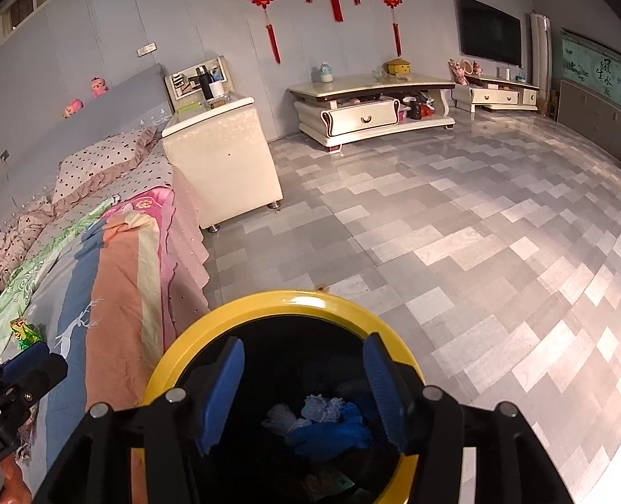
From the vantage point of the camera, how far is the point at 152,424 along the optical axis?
55 millimetres

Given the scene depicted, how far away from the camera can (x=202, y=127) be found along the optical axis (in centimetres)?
106.4

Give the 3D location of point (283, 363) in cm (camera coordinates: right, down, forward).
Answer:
(-3.4, 14.3, 32.9)

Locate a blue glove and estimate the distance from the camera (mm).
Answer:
(334, 433), 339 mm

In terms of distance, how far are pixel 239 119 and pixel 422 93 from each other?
176.5cm

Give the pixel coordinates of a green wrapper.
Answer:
[25, 329]

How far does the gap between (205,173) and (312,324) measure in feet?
3.670

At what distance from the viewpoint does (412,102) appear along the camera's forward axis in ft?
6.365

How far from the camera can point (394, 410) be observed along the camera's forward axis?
7.3 cm

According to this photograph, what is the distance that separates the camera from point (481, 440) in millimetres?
59

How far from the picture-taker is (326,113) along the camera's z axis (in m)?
1.703

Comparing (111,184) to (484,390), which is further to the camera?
(111,184)

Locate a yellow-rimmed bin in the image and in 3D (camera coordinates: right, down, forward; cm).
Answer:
(224, 316), at (-9.5, 7.1, 28.3)

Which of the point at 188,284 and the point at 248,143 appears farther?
the point at 248,143

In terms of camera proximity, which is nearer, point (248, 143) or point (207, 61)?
point (248, 143)

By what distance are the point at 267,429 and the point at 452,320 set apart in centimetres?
68.2

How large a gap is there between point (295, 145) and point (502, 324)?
6.478 feet

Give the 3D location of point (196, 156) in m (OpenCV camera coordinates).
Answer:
(-0.517, -0.447, 1.119)

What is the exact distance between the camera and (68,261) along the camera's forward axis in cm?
55.7

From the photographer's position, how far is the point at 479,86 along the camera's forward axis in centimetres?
237.4
